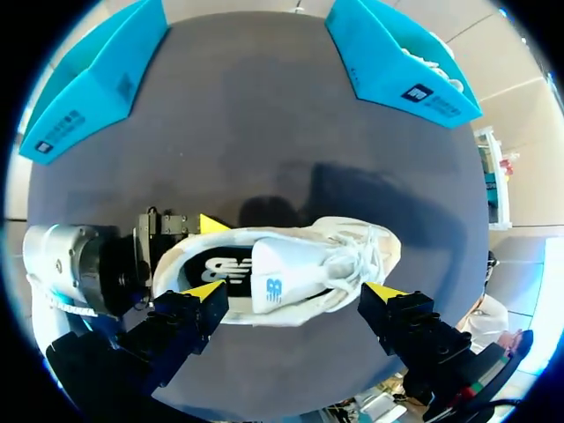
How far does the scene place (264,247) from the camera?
14.0 centimetres

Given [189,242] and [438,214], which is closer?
[189,242]

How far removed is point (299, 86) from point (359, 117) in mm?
117

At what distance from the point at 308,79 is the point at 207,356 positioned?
484 millimetres

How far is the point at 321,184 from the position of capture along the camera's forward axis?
25.5 cm

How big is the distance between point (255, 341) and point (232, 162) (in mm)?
255

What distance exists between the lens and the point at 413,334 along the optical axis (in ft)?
0.167

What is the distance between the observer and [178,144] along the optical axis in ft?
0.680

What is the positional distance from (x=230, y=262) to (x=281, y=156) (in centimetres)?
15.1

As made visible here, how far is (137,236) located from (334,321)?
28.9cm

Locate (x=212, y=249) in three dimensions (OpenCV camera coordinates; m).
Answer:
(-0.084, 0.034, 0.176)

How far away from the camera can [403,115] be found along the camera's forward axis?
308 millimetres

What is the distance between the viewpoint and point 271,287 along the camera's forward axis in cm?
14.0

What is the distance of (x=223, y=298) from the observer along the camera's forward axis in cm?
10.0

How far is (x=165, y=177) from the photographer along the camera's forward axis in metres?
0.203

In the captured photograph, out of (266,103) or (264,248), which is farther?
(266,103)

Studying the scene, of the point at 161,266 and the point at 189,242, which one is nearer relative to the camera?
the point at 161,266

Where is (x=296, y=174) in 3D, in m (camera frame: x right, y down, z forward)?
(0.003, -0.056, 0.246)

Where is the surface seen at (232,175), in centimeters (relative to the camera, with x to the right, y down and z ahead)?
(-8.0, -5.3, 22.6)

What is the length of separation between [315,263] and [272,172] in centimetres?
13.7

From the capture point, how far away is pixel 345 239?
0.544 feet

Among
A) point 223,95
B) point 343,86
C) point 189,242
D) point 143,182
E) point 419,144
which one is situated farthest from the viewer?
point 419,144

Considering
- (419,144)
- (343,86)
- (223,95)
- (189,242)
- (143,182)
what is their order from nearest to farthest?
(189,242)
(143,182)
(223,95)
(343,86)
(419,144)
